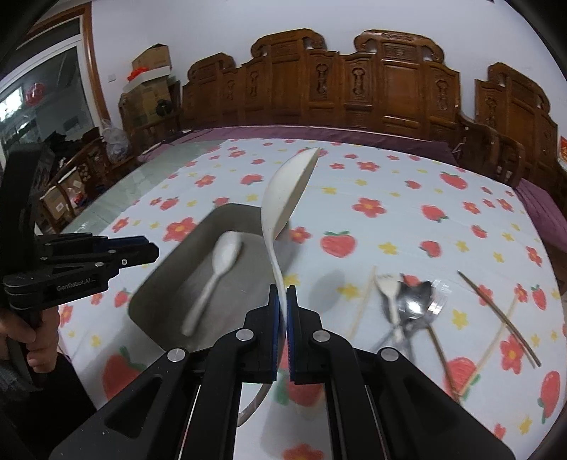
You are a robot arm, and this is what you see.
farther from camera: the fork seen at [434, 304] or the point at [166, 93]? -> the point at [166, 93]
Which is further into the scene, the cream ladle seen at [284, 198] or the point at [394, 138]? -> the point at [394, 138]
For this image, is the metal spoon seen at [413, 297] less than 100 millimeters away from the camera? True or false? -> false
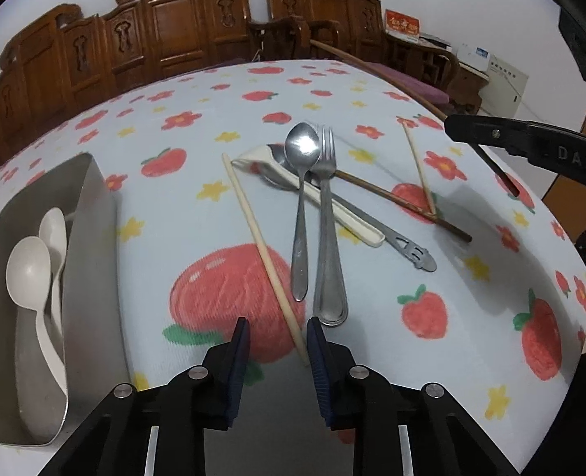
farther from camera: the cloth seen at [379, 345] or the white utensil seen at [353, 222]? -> the white utensil
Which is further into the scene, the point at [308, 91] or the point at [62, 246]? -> the point at [308, 91]
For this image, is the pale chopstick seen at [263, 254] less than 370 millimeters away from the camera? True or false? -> true
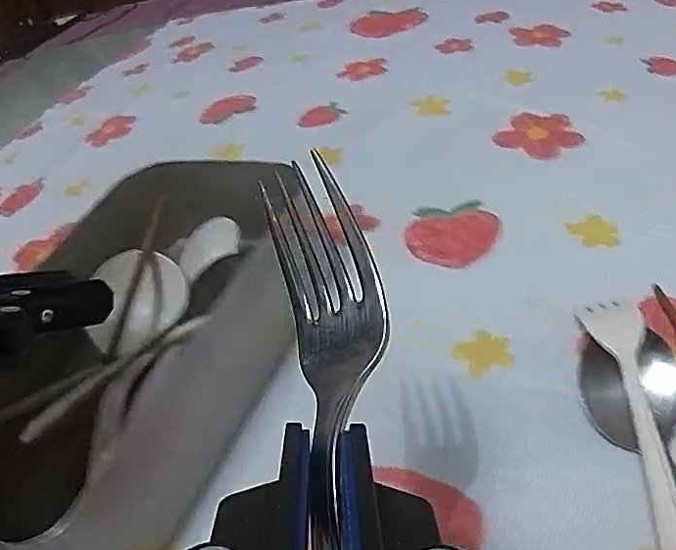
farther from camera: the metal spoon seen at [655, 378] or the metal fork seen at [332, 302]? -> the metal spoon
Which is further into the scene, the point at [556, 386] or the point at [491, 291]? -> the point at [491, 291]
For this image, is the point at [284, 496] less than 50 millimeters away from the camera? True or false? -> false
